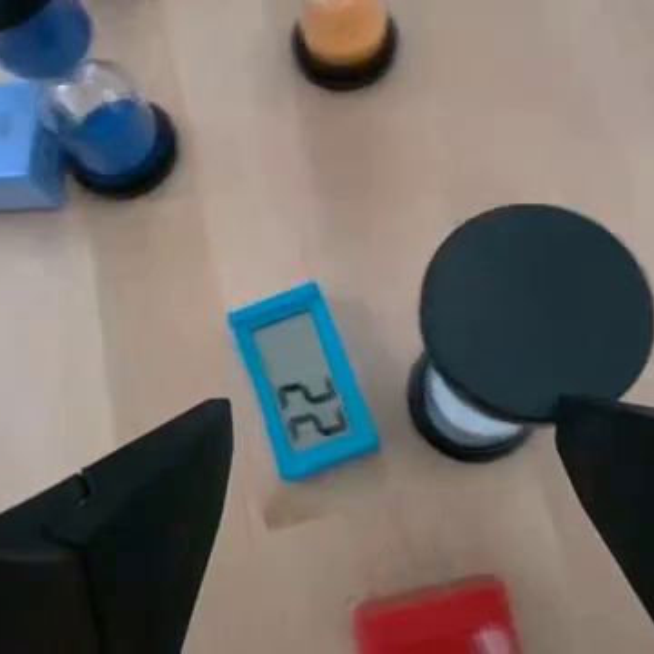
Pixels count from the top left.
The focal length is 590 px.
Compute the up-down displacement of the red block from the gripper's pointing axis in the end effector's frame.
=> Down 8.2 cm.
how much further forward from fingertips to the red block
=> 3.2 cm.
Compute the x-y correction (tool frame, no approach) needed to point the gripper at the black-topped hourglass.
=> Right 2.7 cm; up 1.5 cm.
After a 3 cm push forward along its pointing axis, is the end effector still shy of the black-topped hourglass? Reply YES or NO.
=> NO.
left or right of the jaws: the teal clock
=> Left.
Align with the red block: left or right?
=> Right.
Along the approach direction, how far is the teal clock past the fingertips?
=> 8.3 cm.
